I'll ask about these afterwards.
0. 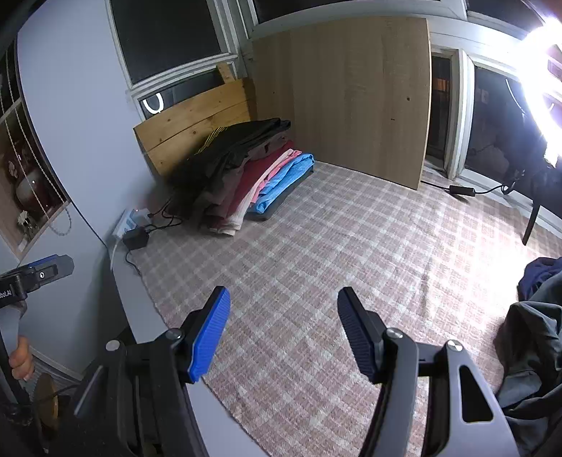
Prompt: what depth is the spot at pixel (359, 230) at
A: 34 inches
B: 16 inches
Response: B

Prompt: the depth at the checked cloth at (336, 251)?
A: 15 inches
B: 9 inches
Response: A

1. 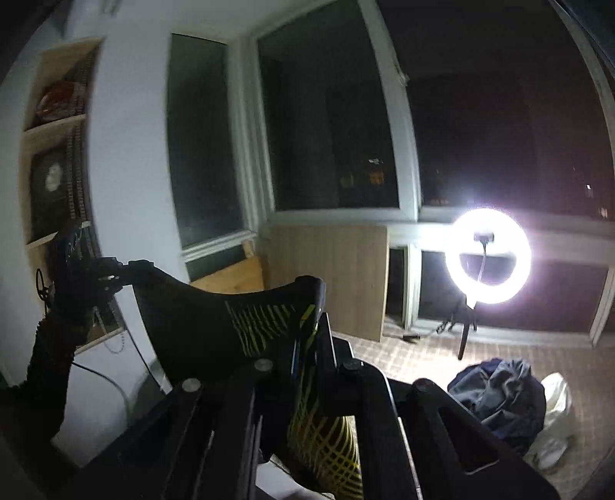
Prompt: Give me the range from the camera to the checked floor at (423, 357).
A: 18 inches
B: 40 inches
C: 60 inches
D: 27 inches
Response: D

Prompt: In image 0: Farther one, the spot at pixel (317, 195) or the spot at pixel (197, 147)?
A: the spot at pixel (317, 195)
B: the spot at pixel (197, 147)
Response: B

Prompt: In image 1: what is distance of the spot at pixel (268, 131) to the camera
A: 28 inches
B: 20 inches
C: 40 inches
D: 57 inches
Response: C

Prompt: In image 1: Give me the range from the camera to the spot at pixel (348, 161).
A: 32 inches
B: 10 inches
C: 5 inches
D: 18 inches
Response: A

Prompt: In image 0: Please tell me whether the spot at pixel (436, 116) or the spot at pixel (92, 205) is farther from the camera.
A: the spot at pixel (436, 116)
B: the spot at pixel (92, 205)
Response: B

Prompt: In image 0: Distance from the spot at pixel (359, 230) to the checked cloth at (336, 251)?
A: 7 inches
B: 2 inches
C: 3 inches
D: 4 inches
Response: C

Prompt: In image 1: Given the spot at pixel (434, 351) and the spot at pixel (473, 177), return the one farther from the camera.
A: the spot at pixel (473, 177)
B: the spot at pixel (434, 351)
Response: B

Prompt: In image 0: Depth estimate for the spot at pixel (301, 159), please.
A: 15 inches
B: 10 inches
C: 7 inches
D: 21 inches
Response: D

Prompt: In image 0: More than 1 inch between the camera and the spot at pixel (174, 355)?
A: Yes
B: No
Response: A

